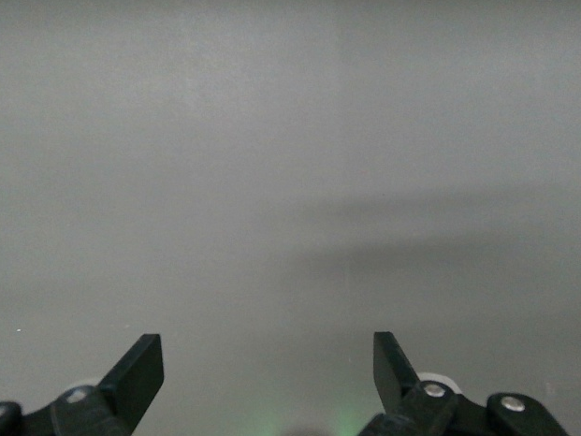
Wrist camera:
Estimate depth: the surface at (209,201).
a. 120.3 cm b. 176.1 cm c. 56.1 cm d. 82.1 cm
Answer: c. 56.1 cm
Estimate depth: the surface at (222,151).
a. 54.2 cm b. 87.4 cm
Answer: a. 54.2 cm
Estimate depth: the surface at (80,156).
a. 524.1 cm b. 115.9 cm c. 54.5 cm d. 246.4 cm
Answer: c. 54.5 cm
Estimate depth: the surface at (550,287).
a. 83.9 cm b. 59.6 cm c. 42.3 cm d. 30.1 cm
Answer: b. 59.6 cm
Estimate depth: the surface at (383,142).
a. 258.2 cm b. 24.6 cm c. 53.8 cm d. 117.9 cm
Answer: c. 53.8 cm
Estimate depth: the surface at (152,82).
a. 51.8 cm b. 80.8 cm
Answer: a. 51.8 cm
